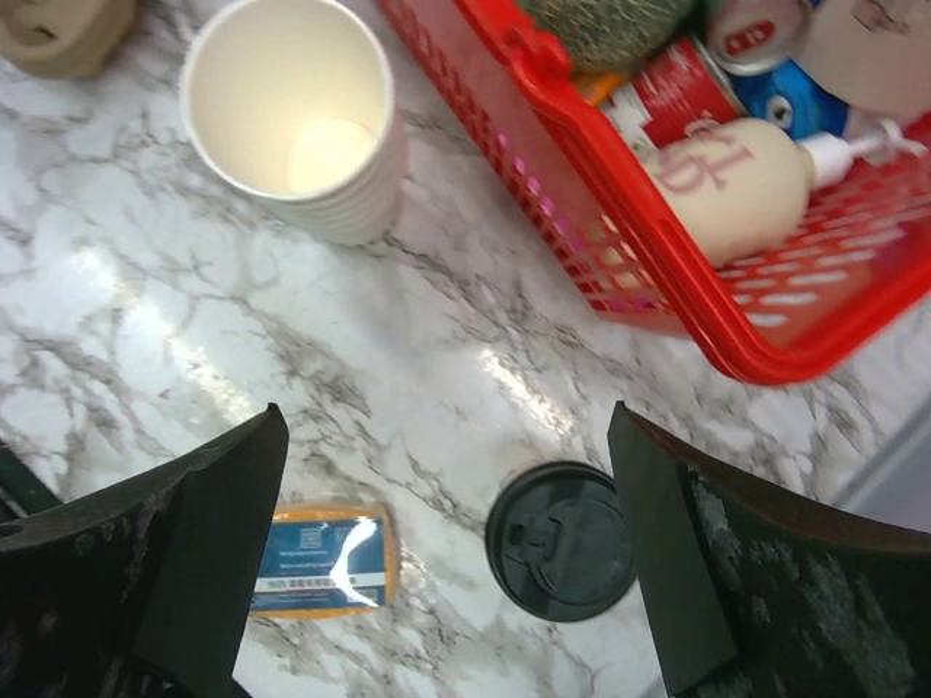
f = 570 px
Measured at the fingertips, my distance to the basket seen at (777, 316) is 16.5 cm.
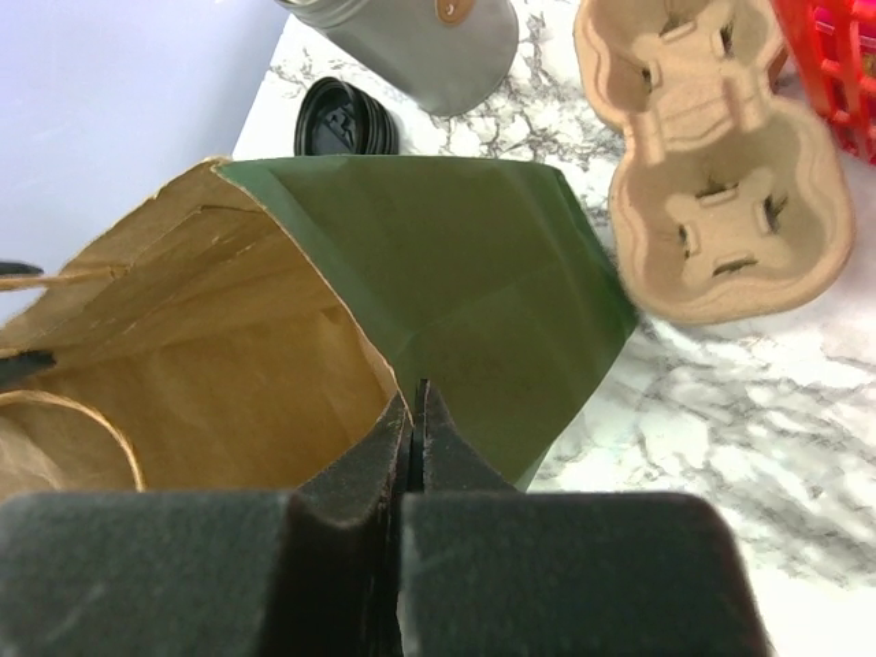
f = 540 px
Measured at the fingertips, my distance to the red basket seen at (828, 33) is 18.1 cm.
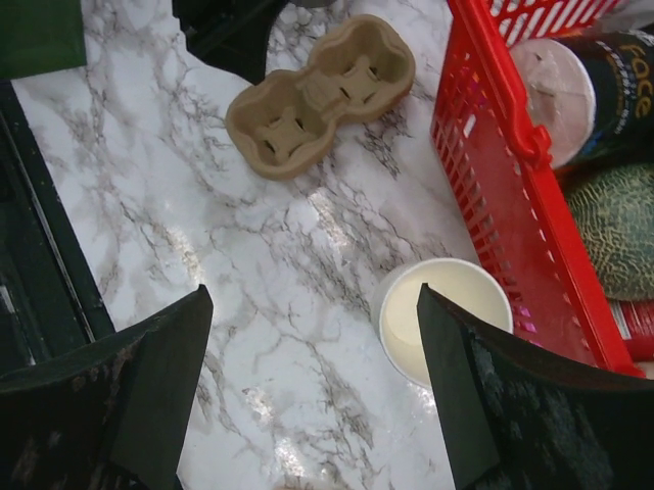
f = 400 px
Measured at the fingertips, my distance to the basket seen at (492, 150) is 23.1 cm.
